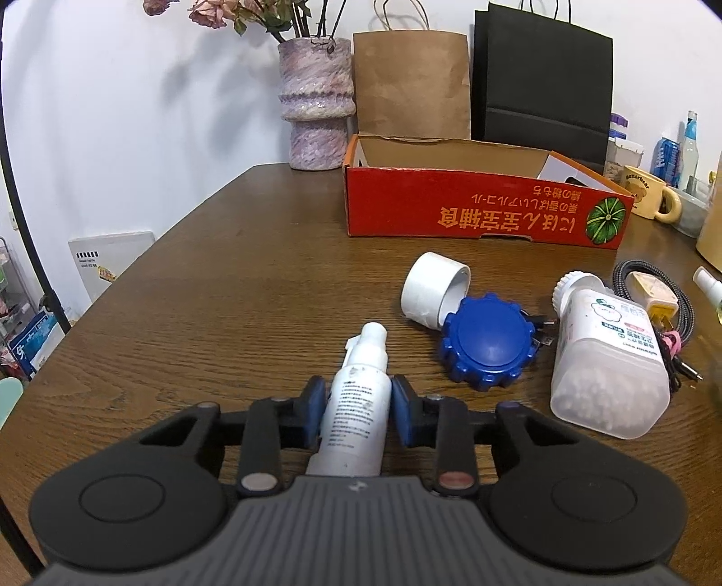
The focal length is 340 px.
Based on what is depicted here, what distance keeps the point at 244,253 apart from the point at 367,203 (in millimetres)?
126

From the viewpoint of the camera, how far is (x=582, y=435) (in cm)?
7.0

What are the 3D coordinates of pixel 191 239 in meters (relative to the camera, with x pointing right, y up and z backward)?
(-0.191, 0.070, -0.344)

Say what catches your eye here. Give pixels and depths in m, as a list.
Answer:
- cotton swab jar (605, 361): 0.124 m
- wooden table (226, 325): 0.221 m
- blue round lid (490, 343): 0.165 m
- white tape roll (431, 289): 0.188 m
- white spray bottle (359, 406): 0.128 m
- open red cardboard box (474, 212): 0.303 m

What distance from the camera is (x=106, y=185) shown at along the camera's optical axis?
0.70m

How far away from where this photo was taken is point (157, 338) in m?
0.21

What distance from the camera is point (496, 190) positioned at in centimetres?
28.6

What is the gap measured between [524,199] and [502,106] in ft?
0.95

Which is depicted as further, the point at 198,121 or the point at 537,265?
the point at 198,121

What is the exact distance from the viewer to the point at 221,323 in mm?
222

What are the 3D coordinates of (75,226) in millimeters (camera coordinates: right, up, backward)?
(-918, 239, -780)

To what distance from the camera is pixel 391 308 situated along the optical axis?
0.23m

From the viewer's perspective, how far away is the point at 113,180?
69.2cm

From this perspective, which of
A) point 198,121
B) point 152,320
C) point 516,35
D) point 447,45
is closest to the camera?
point 152,320

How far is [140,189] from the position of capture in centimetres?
70.9

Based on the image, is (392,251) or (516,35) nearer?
(392,251)

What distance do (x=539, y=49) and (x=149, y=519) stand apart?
66.6cm
